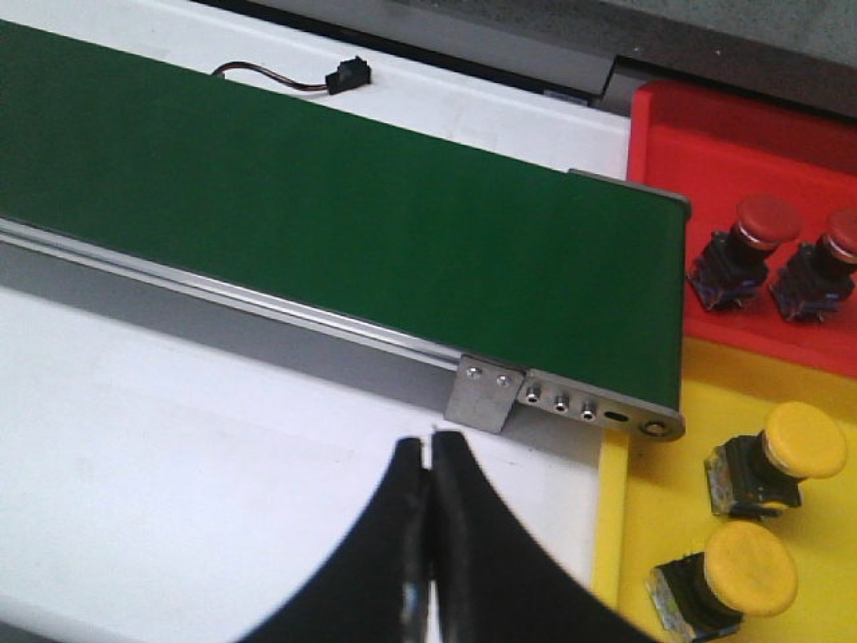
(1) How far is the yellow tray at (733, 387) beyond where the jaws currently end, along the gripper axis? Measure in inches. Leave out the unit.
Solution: 10.3
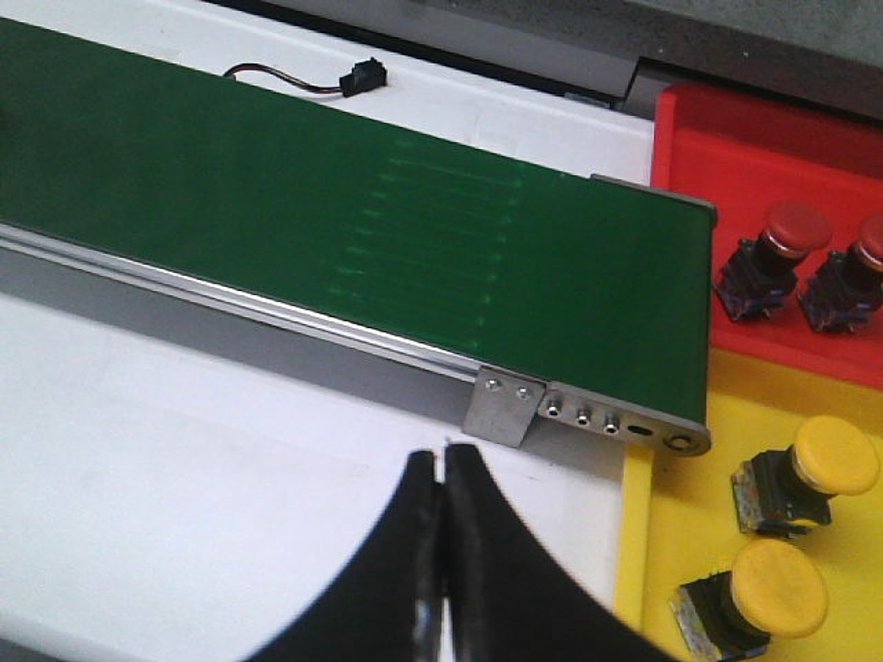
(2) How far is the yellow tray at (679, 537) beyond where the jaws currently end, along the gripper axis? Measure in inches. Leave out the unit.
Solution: 7.7
